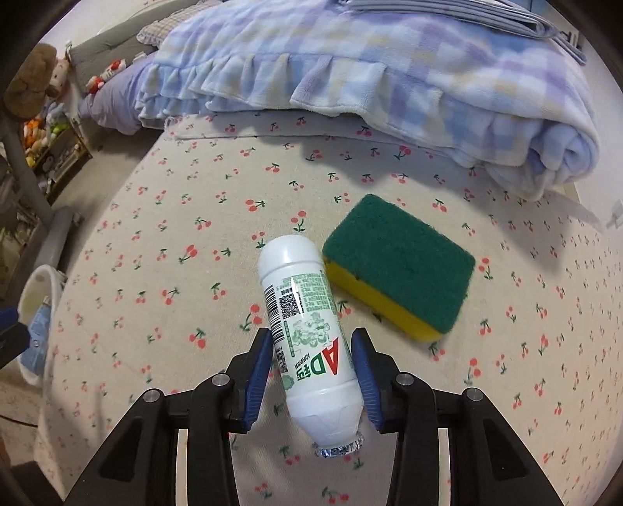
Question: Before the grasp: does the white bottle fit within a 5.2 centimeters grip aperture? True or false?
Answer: True.

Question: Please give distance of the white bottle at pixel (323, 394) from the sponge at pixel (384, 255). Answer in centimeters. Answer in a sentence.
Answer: From the white bottle at pixel (323, 394) to the sponge at pixel (384, 255) it is 8.0 centimeters.

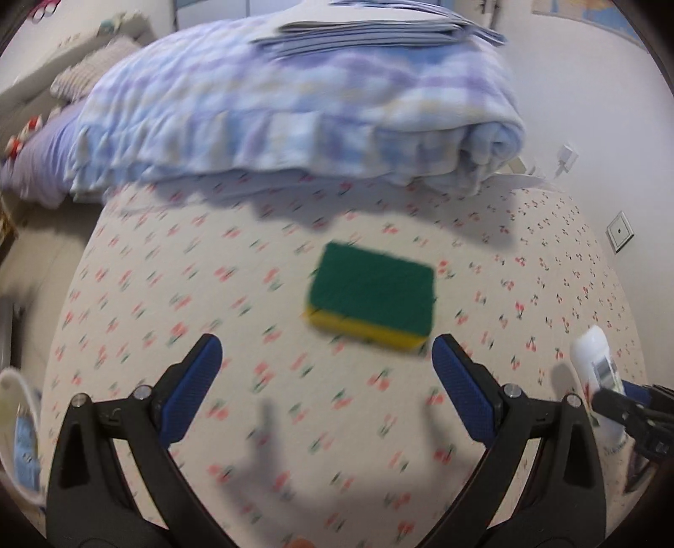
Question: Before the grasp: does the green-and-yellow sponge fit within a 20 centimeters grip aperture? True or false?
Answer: True.

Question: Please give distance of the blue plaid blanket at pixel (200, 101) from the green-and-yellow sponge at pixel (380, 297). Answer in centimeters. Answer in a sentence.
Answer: From the blue plaid blanket at pixel (200, 101) to the green-and-yellow sponge at pixel (380, 297) it is 25.1 centimeters.

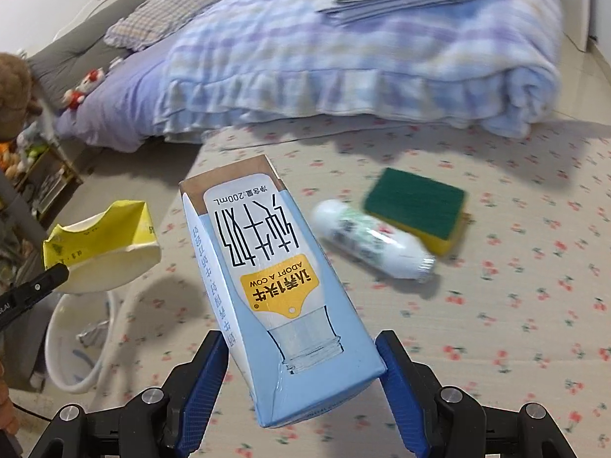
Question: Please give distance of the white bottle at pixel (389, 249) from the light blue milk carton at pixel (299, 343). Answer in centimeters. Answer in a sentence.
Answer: From the white bottle at pixel (389, 249) to the light blue milk carton at pixel (299, 343) it is 15.4 centimeters.

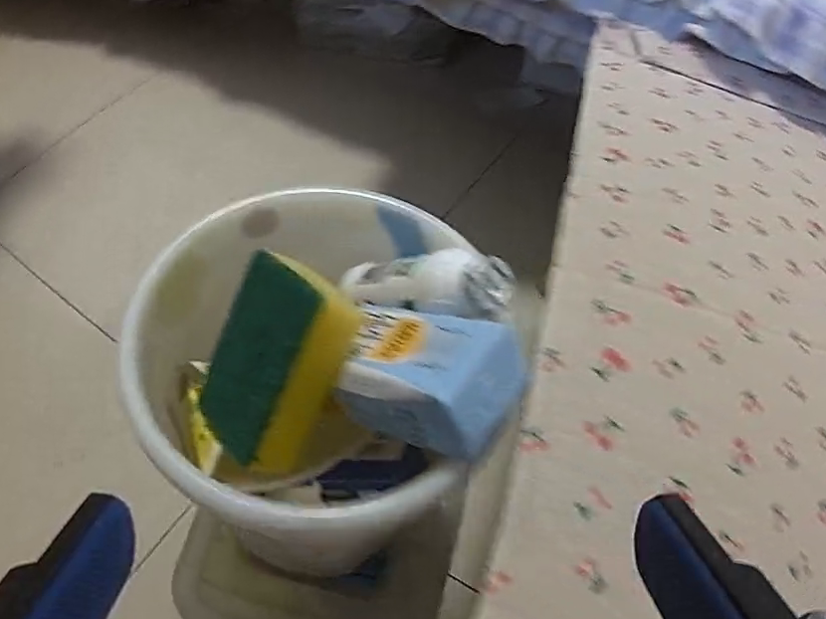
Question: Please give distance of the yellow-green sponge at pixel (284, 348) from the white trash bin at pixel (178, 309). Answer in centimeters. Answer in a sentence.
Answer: From the yellow-green sponge at pixel (284, 348) to the white trash bin at pixel (178, 309) it is 9.3 centimeters.

